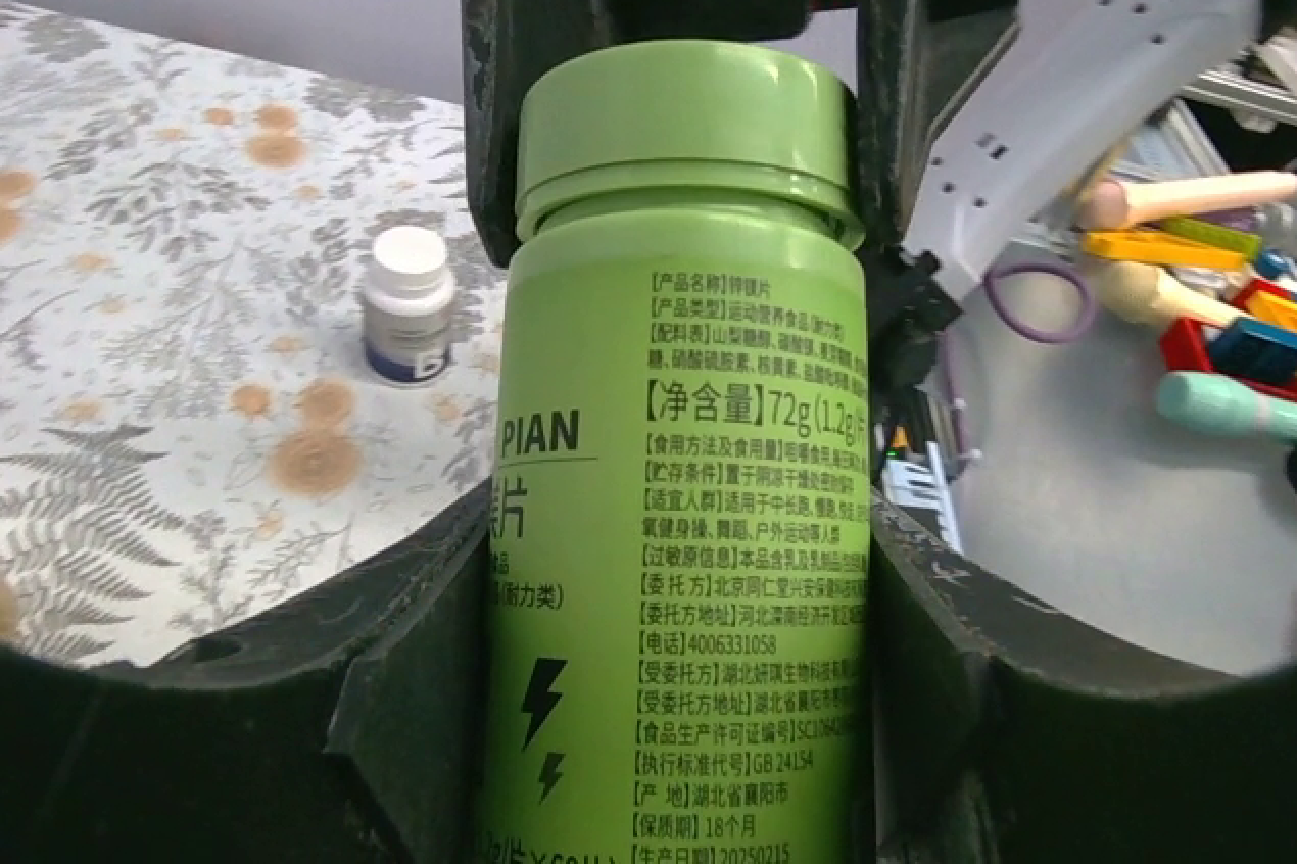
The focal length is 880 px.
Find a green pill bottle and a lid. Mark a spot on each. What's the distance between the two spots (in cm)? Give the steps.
Green pill bottle: pixel (677, 568), depth: about 9.2 cm
Lid: pixel (658, 113), depth: about 10.1 cm
Gap across the image: about 5.0 cm
Depth gap = 10.1 - 9.2 = 0.9 cm
Straight-line distance = sqrt(gap across the image^2 + depth gap^2) = sqrt(5.0^2 + 0.9^2) = 5.1 cm
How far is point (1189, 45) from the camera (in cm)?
41.1
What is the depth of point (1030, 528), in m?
0.564
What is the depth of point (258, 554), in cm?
42.9
